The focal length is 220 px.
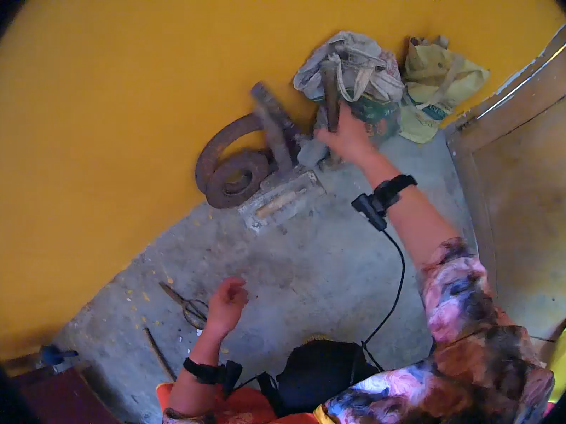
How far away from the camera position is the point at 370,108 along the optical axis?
1.177ft

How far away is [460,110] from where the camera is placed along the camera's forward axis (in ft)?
1.537

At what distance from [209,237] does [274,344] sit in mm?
368

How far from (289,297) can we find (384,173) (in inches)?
16.54

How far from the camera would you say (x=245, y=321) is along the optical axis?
1.862 ft

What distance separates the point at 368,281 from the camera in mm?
564

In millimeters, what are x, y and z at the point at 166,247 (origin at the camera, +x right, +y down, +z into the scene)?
(-347, 108, 575)

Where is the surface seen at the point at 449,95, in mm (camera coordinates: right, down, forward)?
(399, -275, 349)

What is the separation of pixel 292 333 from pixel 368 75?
646mm

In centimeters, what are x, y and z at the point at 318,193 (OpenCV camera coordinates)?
(9.8, -5.2, 60.4)

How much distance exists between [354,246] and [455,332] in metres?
0.454

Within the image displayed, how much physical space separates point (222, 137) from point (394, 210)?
0.323 m

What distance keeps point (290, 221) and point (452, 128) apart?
2.125 feet

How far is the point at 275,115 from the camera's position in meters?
0.332

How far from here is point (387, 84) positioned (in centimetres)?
28.1

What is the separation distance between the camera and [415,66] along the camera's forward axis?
1.377ft

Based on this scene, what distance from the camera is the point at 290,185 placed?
0.602 m

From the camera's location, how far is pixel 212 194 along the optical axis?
0.482 meters
